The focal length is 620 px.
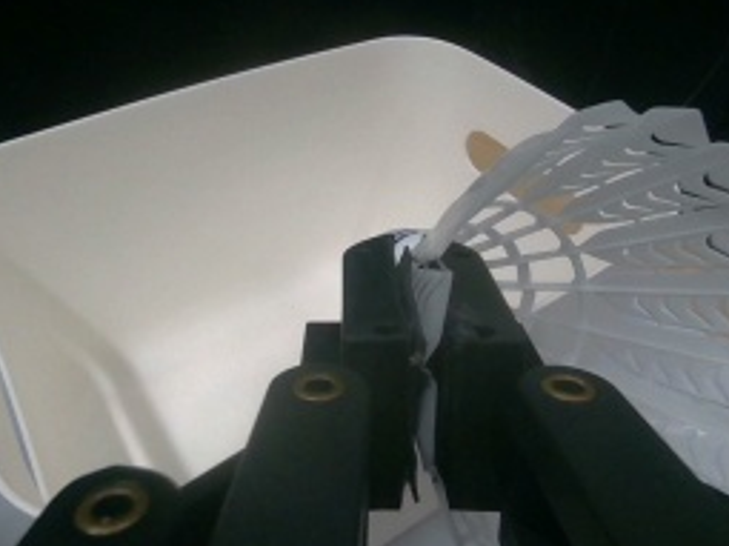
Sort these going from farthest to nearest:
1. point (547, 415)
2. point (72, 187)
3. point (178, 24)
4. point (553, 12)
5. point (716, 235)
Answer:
1. point (553, 12)
2. point (178, 24)
3. point (72, 187)
4. point (716, 235)
5. point (547, 415)

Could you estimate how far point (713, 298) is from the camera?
5.52 inches

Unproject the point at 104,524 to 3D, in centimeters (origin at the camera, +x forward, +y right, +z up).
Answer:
(5.4, -2.3, -2.2)

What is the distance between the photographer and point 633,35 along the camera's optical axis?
4.244 ft

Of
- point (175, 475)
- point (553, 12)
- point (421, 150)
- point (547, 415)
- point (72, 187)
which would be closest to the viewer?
point (547, 415)

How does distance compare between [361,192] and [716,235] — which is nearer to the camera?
[716,235]

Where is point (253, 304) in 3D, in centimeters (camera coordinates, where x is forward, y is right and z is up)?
(38.1, -6.9, -1.9)

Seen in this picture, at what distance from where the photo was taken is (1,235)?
0.264 metres

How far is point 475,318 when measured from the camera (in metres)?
0.083

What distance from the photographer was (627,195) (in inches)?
5.62

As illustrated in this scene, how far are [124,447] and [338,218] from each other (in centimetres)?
18.0

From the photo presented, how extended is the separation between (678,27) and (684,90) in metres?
0.136

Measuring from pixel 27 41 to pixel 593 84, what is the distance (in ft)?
3.808

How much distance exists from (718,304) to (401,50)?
0.238 m

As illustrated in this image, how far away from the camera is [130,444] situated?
1.027ft

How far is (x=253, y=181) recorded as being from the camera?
0.336 meters

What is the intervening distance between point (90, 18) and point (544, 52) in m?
0.971

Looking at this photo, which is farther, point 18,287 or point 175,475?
point 175,475

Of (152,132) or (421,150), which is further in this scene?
(421,150)

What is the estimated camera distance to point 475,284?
0.095 m

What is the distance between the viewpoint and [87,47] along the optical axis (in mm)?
1106

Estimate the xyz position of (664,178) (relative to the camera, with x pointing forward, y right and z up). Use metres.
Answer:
(0.135, 0.065, 0.020)

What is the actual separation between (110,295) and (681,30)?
1289 millimetres
